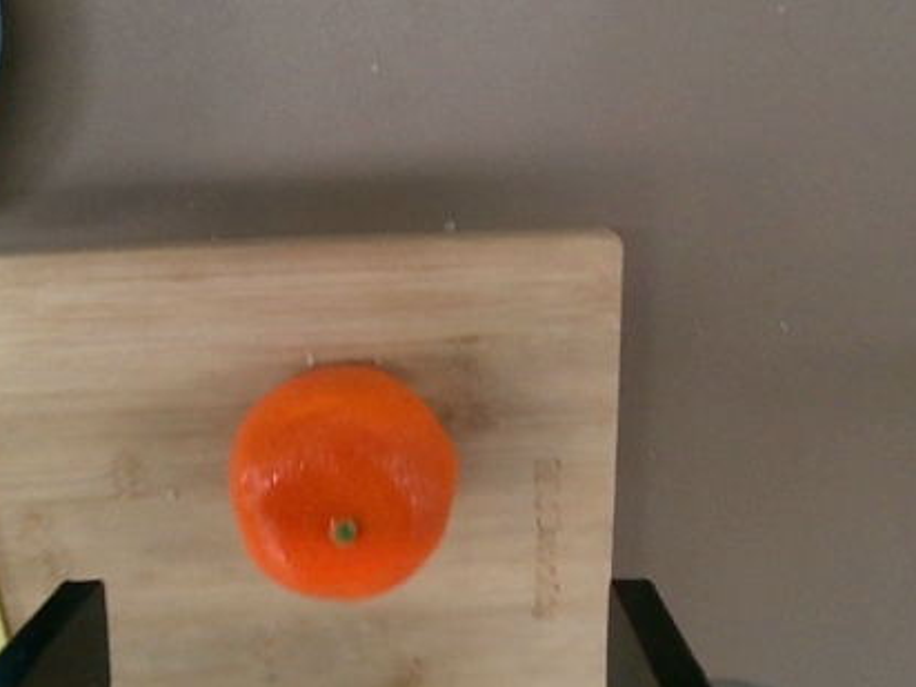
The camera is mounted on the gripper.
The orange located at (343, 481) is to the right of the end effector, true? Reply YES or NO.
NO

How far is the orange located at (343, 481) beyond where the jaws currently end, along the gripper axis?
93mm in the pointing direction.

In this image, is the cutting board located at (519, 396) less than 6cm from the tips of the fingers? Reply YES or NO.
NO

